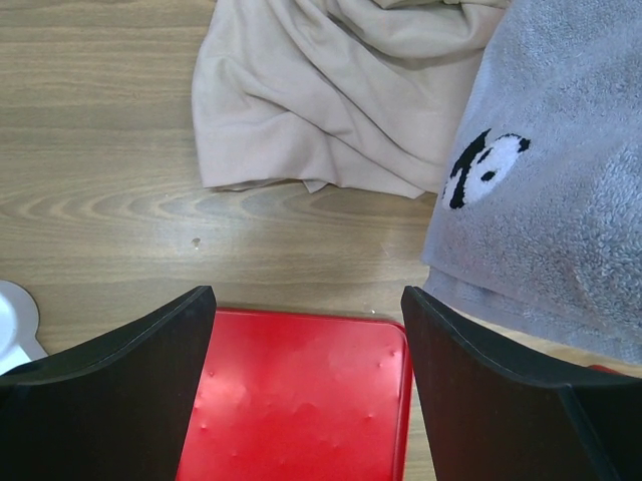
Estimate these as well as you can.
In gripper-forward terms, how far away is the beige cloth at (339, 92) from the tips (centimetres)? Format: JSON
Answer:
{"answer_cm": 20.4}
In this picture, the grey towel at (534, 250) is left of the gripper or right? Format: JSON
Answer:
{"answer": "right"}
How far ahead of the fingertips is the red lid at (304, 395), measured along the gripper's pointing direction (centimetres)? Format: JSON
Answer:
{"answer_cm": 3.1}
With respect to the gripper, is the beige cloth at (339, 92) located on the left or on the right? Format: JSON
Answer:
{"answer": "right"}
